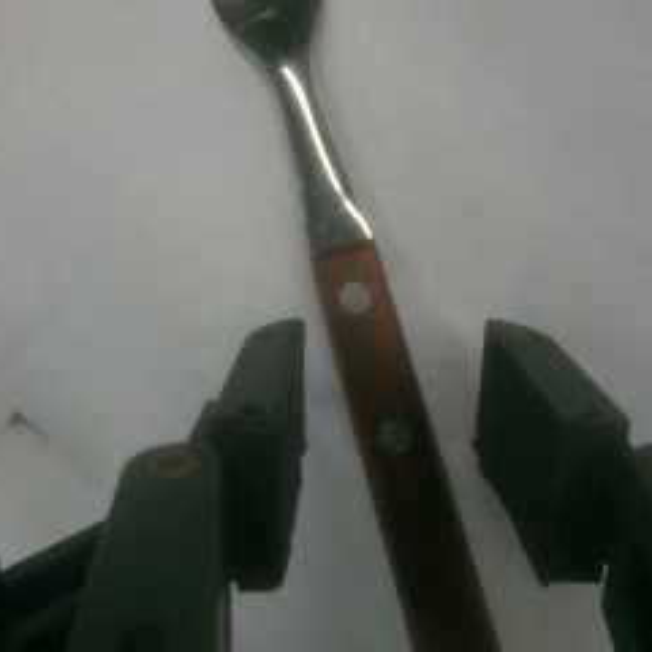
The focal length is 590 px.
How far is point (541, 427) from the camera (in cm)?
7.4
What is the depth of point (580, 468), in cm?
6.9
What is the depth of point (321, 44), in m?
0.122
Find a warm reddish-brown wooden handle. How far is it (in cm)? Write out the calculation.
Pixel: (425, 536)
Edges: (364, 464), (432, 444)
Size in pixels = √((432 - 364)² + (464 - 444)²) = 71 px
Real size ≈ 1.2 cm
Depth = focal length × real size / size in pixels = 590 × 1.2 / 71 = 10.0 cm
